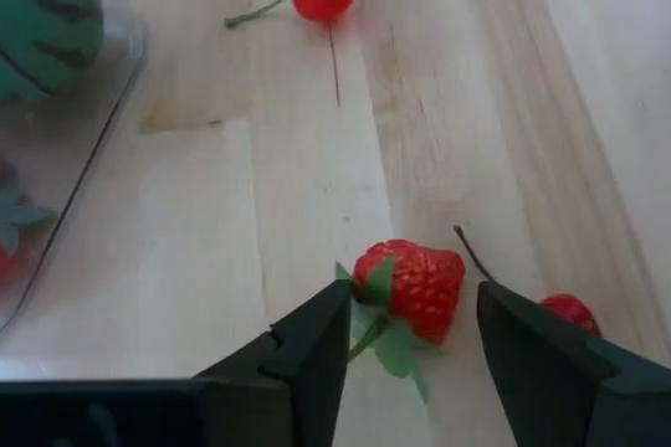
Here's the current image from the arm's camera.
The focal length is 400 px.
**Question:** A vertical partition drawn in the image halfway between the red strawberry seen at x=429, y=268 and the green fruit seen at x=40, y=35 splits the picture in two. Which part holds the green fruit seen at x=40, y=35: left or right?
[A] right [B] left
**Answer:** B

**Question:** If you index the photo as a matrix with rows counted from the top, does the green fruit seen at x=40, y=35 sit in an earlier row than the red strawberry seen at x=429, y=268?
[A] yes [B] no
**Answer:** A

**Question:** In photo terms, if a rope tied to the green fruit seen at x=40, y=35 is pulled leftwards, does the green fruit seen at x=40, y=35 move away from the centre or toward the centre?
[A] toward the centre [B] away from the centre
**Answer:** B

